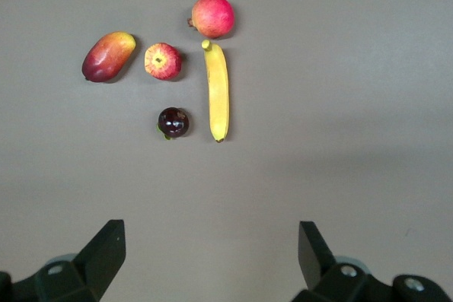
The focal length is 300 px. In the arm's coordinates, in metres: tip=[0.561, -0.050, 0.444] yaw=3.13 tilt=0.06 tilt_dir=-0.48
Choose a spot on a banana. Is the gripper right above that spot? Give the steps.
Banana: at (218, 90)
Going straight down, the gripper lands at: (237, 142)
Error right in the image: about -0.032 m
Error up in the image: about 0.104 m
Image right, in the arm's axes = (cos(yaw), sin(yaw)) = (cos(3.13), sin(3.13)) = (-1.000, 0.012)
Image up, in the arm's axes = (-sin(yaw), cos(yaw)) = (-0.012, -1.000)
Move = error right * image right + error up * image up = -0.032 * (-1.000, 0.012) + 0.104 * (-0.012, -1.000) = (0.031, -0.104) m
New position = tip + move = (0.561, -0.050) + (0.031, -0.104) = (0.592, -0.154) m
Length of the move = sqrt(0.031^2 + (-0.104)^2) = 0.109 m
Lined up (within 0.02 m)? 0.109 >= 0.02, so no
